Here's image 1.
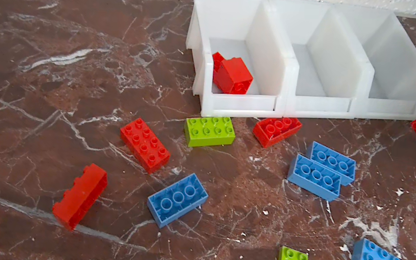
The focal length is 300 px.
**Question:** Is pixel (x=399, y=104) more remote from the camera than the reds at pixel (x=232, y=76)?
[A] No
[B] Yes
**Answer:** B

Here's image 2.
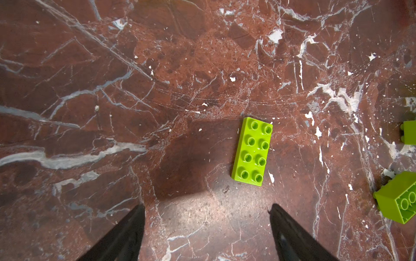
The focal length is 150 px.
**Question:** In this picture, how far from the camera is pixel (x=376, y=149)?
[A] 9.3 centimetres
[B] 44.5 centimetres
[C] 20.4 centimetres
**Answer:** C

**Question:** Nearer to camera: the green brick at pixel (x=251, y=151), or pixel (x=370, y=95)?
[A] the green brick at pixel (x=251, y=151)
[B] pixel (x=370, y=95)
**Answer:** A

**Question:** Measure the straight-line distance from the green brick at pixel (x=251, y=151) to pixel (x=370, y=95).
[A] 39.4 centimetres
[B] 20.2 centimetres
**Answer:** B

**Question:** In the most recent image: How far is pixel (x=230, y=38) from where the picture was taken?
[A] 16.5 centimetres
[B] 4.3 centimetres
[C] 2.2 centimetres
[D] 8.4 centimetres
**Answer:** A

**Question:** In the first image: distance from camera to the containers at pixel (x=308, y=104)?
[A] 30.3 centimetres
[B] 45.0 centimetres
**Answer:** B

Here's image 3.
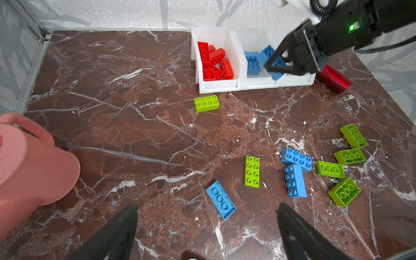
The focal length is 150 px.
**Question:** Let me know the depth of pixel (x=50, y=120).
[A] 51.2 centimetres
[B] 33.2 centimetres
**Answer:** B

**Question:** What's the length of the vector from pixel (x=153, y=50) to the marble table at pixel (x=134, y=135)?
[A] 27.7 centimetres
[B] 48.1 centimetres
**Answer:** A

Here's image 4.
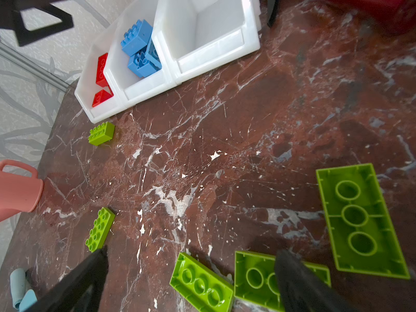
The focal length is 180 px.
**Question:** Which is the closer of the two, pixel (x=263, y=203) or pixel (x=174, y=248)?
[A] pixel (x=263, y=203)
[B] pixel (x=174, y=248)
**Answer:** A

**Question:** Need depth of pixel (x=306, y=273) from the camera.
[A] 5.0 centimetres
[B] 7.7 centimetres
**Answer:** B

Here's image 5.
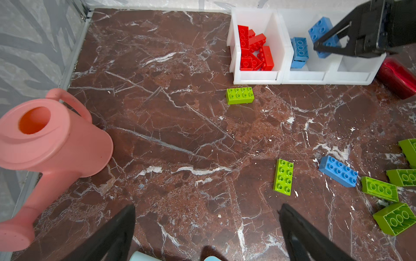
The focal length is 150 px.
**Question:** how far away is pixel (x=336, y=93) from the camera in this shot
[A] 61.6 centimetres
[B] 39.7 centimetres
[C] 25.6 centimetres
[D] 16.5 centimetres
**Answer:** B

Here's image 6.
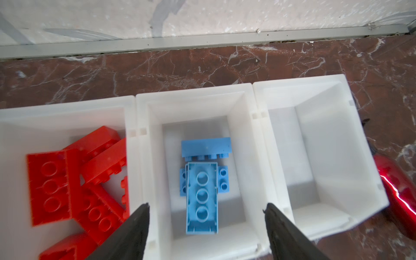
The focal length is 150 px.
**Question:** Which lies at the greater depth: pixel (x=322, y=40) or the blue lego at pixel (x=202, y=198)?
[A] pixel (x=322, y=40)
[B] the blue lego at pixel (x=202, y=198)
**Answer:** A

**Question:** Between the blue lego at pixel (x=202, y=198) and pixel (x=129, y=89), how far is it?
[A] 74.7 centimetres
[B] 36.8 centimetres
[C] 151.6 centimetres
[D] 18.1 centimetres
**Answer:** D

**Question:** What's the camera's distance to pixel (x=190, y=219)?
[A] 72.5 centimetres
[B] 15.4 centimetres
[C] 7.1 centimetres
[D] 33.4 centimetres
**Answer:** B

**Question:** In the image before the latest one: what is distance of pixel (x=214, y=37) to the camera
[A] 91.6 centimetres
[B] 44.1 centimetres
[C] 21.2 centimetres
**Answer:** B

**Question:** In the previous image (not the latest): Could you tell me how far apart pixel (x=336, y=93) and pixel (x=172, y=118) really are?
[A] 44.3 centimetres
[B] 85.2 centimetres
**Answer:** A

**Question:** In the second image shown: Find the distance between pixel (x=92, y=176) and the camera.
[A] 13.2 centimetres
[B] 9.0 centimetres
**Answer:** A

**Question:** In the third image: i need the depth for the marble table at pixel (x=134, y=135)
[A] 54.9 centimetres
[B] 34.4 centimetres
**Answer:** B

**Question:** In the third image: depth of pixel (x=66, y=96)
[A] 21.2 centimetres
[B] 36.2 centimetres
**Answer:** B

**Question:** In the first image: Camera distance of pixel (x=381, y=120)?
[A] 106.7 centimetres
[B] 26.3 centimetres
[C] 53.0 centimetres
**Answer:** C

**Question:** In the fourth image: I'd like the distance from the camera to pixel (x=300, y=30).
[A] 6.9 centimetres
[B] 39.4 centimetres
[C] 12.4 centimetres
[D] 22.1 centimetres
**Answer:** D

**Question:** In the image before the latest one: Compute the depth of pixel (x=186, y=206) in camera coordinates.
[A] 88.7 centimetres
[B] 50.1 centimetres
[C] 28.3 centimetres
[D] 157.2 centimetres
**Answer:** C

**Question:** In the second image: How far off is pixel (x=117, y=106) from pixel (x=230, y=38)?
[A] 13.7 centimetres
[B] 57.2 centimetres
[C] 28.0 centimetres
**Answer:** A

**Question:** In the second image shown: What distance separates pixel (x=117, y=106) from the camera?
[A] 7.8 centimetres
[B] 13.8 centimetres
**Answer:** B

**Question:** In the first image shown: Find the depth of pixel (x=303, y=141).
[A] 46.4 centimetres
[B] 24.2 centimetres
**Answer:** A

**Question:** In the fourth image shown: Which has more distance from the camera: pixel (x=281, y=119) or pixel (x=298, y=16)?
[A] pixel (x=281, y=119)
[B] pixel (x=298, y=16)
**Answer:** B

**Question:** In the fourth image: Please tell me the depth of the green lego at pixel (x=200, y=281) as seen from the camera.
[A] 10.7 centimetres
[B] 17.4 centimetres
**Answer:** B

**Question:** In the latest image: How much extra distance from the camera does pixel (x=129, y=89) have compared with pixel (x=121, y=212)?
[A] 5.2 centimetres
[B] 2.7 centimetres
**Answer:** A

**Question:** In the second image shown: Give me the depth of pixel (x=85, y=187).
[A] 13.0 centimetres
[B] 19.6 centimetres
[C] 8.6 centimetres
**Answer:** A

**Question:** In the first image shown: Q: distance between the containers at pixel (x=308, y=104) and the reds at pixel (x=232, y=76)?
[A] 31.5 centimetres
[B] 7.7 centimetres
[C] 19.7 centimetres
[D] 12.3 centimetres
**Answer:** D

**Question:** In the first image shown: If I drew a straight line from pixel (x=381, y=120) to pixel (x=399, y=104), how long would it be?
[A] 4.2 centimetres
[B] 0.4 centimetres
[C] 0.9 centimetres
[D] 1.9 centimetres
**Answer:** A

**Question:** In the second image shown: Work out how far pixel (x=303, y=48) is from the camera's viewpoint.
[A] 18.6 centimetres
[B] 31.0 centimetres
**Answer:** A

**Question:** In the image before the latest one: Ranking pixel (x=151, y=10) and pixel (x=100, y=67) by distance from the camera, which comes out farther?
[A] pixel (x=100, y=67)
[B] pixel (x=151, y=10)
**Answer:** B

